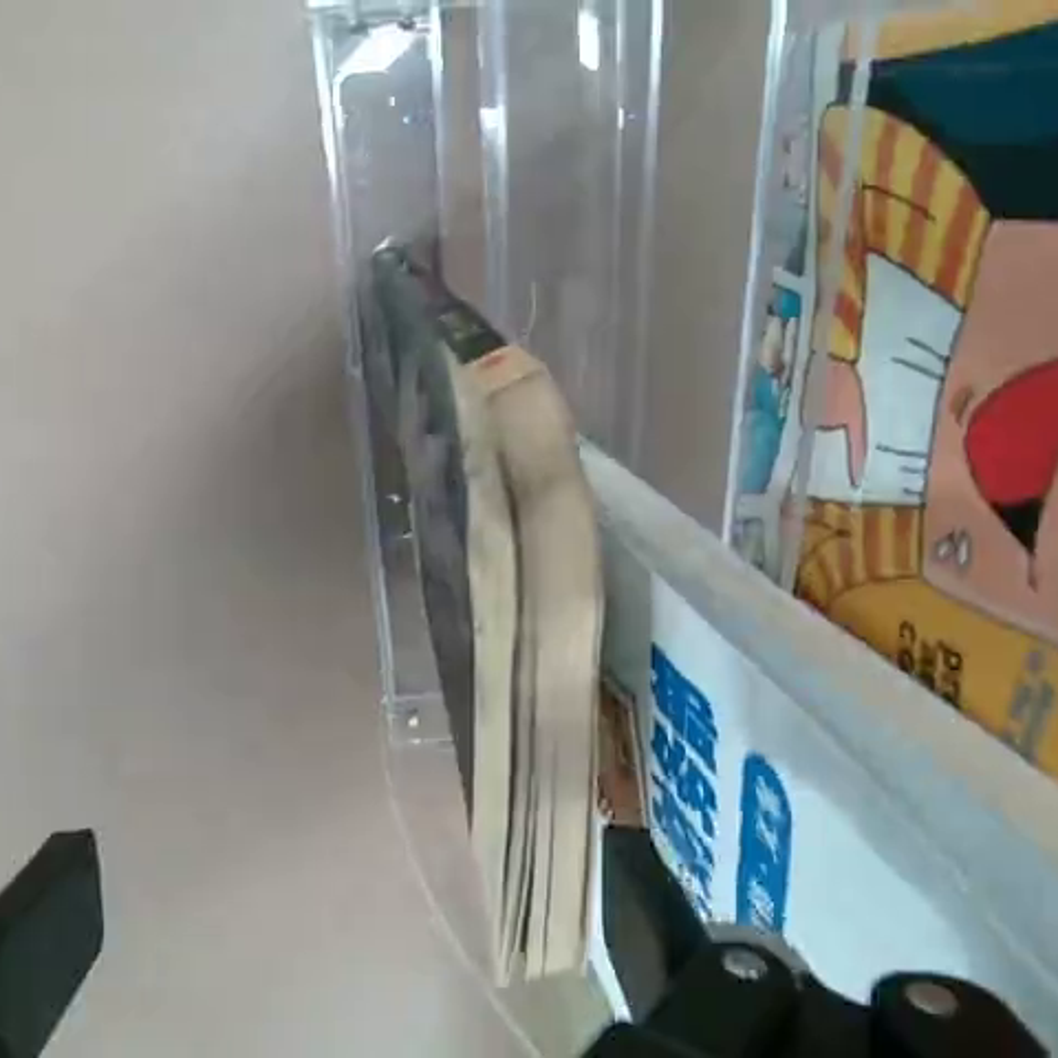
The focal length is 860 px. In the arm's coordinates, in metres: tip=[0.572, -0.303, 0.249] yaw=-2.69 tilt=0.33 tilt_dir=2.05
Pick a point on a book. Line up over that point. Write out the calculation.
Book: at (503, 684)
Spot straight below the gripper: (381, 420)
Gap right in the image ≈ 0.029 m
Gap up in the image ≈ 0.014 m (measured parallel to the ground, though from here the point appears below the landing spot)
Image right, in the arm's axes = (cos(yaw), sin(yaw)) = (cos(-2.69), sin(-2.69)) = (-0.900, -0.436)
Image up, in the arm's axes = (-sin(yaw), cos(yaw)) = (0.436, -0.900)
Move = gap right × image right + gap up × image up = 0.029 × (-0.900, -0.436) + 0.014 × (0.436, -0.900) = (-0.020, -0.025) m
New position = tip + move = (0.572, -0.303) + (-0.020, -0.025) = (0.552, -0.328) m
Distance to move = √((-0.020)² + (-0.025)²) = 0.032 m
Lined up already (within 0.02 m)? 0.032 ≥ 0.02, so no
